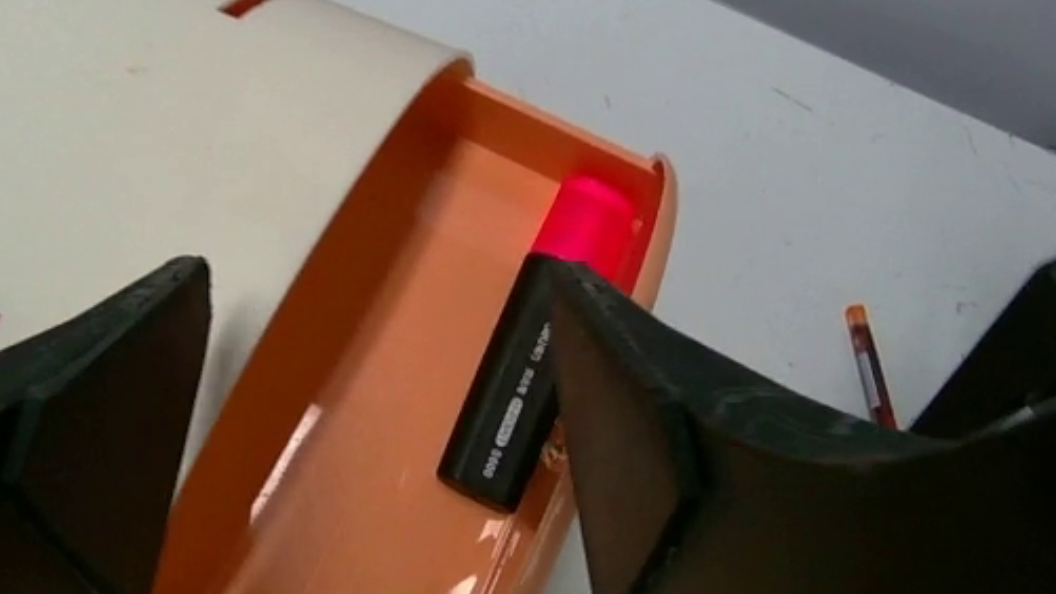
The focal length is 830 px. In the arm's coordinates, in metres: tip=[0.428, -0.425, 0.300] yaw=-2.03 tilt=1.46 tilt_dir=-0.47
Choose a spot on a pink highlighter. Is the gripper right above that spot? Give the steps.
Pink highlighter: at (597, 228)
Where the gripper would land: (352, 436)
Offset right in the picture ≈ 0.073 m
Offset up in the picture ≈ 0.062 m
Picture right, in the arm's axes = (cos(yaw), sin(yaw)) = (cos(-2.03), sin(-2.03)) = (-0.443, -0.896)
Picture up, in the arm's axes = (-sin(yaw), cos(yaw)) = (0.896, -0.443)
Move = offset right * picture right + offset up * picture up = 0.073 * (-0.443, -0.896) + 0.062 * (0.896, -0.443) = (0.023, -0.093) m
Goal = tip + move = (0.428, -0.425) + (0.023, -0.093) = (0.451, -0.518) m
Length of the move = sqrt(0.023^2 + (-0.093)^2) = 0.096 m
Lined up (within 0.02 m)? 0.096 >= 0.02, so no
